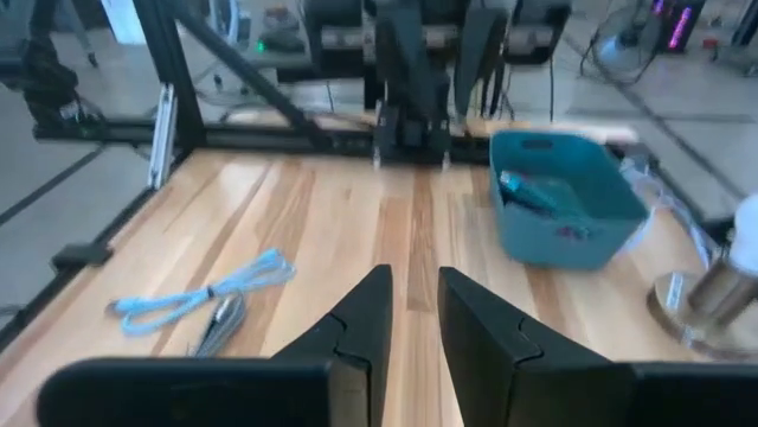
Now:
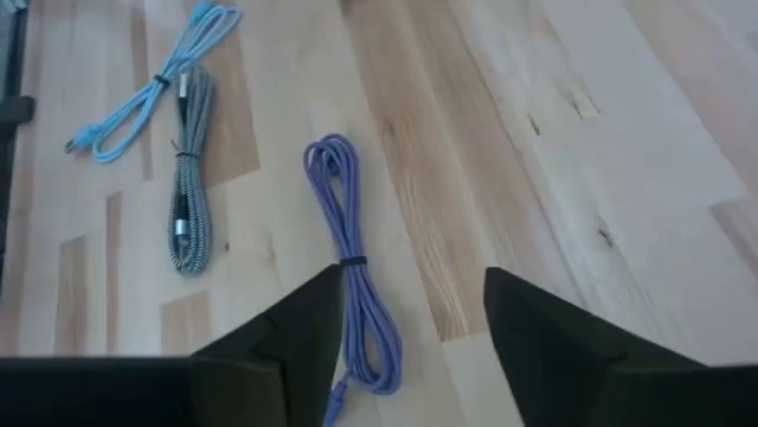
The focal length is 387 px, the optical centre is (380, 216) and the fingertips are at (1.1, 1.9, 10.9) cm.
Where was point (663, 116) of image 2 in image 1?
out of view
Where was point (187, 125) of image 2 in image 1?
[206, 342]
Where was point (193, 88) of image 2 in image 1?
[228, 315]
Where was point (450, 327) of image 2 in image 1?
out of view
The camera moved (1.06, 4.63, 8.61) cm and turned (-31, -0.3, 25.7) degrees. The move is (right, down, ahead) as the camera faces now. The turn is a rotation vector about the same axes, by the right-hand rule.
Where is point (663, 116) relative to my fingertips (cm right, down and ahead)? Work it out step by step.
Match in image 1: out of view, so can't triangulate
Depth by eye ≈ 21.5 cm
Right of the camera ≈ 16.0 cm
Down from the camera ≈ -5.6 cm
From the fingertips = (right, down, depth) − fingertips = (16.0, -5.6, 21.5) − (1.1, 1.9, 10.9) = (14.9, -7.5, 10.6) cm
Between the fingers? no
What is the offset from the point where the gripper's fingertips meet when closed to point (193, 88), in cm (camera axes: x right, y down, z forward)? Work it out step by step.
Match in image 1: (228, 315)
Lens distortion: small
Without the rotation = (228, 315) rotated by (31, 0.3, -25.7) degrees = (245, 163)
Parallax in y = 163 − 88 = 75 px
Pixels from centre = 163 − 216 = -53 px
Depth = (focal length × move down − pixels from centre × move ahead) / parallax = (387 × 4.63 − (-53) × 8.61) / 75 = (1791.81 − (-456.33)) / 75 = 2248.14 / 75 = 30.0 cm
Right of the camera = (x − centre x) × depth / focal length = (193 − 380) × 30.0 / 387 = -14.5 cm
Down from the camera = (y − centre y) × depth / focal length = (88 − 216) × 30.0 / 387 = -9.9 cm
From the fingertips = (right, down, depth) − fingertips = (-14.5, -9.9, 30.0) − (1.1, 1.9, 10.9) = (-15.6, -11.8, 19.1) cm
Between the fingers? no
